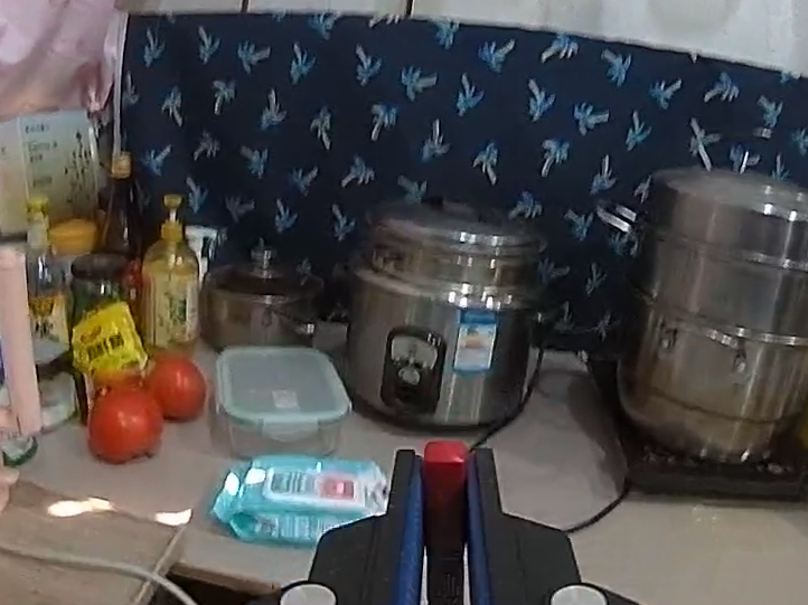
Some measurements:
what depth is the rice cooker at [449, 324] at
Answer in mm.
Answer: The rice cooker at [449, 324] sits about 799 mm away.
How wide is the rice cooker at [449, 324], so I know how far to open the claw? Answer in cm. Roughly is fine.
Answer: Looks like 23 cm.
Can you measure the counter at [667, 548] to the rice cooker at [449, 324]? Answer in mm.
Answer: The distance is about 353 mm.
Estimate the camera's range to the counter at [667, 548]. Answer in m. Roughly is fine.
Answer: Approximately 0.66 m.
